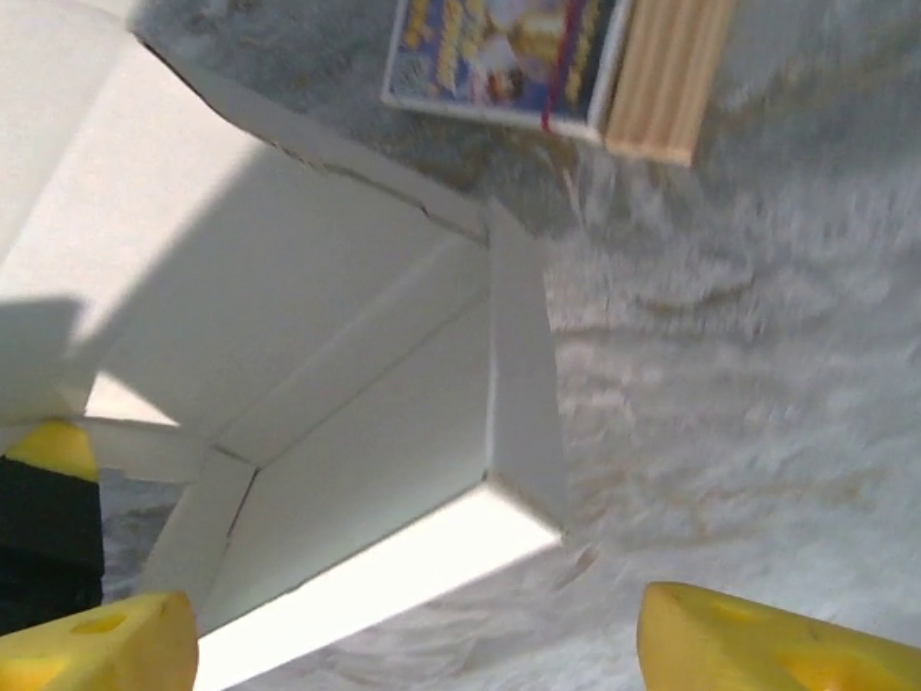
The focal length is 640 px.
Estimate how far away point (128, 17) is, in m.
0.13
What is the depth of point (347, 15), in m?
0.28
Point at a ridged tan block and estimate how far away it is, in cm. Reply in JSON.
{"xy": [678, 26], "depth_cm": 20.8}
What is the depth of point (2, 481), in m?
0.23
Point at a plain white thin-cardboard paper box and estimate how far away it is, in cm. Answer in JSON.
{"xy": [280, 324], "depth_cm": 23.8}
